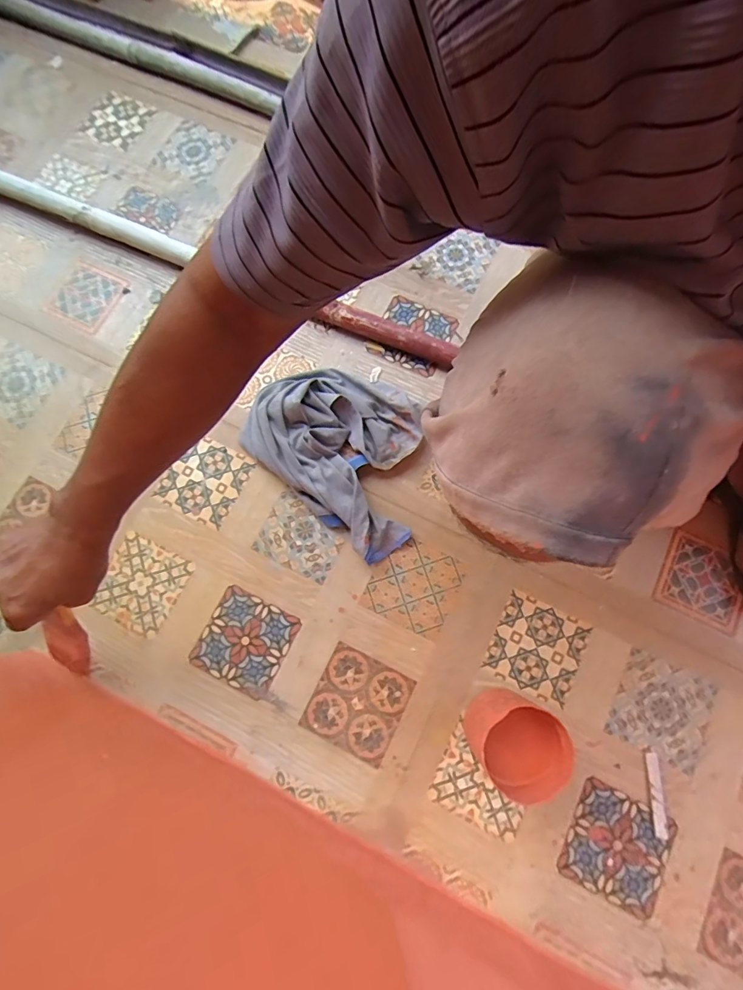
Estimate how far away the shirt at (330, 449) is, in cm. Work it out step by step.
Endpoints: (258, 393), (411, 535)
Actual size ≈ 28.7 cm
Size in the image = √((411 − 258)² + (535 − 393)²) = 209 px
Focal length ≈ 460 px
Distance = focal length × actual size ÷ size in the image = 460 × 28.7 ÷ 209 = 63.2 cm
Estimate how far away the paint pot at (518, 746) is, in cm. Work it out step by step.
Endpoints: (484, 689), (556, 795)
Actual size ≈ 14.0 cm
Size in the image = √((556 − 484)² + (795 − 689)²) = 128 px
Distance = focal length × actual size ÷ size in the image = 460 × 14.0 ÷ 128 = 50.3 cm
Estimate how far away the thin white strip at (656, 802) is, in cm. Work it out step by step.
Endpoints: (650, 750), (663, 843)
Actual size ≈ 11.0 cm
Size in the image = √((663 − 650)² + (843 − 750)²) = 94 px
Distance = focal length × actual size ÷ size in the image = 460 × 11.0 ÷ 94 = 53.8 cm
